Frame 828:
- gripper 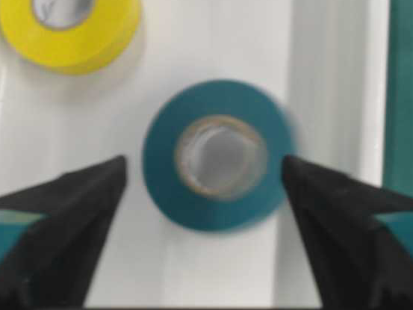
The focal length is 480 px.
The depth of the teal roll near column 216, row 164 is 8.9 in.
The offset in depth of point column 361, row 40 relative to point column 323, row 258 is 3.1 in.
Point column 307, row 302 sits 9.1 in from the camera.
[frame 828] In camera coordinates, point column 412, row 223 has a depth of 3.9 in.
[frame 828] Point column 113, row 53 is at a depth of 9.9 in.
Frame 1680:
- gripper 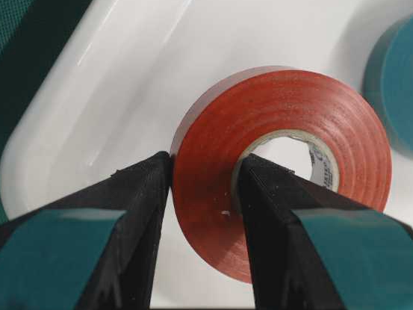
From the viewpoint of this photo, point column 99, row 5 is 6.8 in away.
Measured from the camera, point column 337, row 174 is 5.6 in away.
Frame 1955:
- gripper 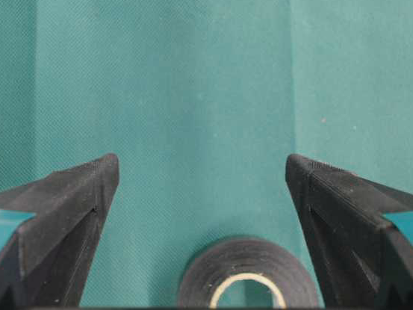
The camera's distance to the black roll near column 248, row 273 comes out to 9.1 in.
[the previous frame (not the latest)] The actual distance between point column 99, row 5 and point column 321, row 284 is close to 5.4 in.
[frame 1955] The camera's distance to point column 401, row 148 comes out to 10.2 in.
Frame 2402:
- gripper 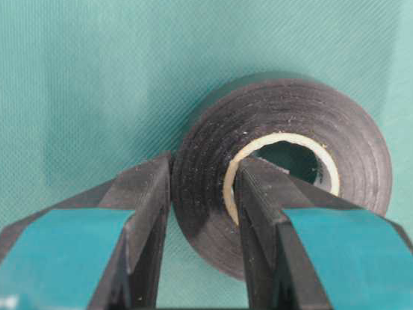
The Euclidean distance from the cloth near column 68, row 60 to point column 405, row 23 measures 4.6 in.
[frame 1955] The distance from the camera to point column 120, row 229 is 9.7 in.
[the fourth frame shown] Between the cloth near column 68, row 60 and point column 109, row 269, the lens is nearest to point column 109, row 269.
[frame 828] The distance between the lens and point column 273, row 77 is 9.7 in.
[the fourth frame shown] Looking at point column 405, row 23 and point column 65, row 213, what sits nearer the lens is point column 65, row 213.
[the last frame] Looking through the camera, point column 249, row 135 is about 5.7 in away.
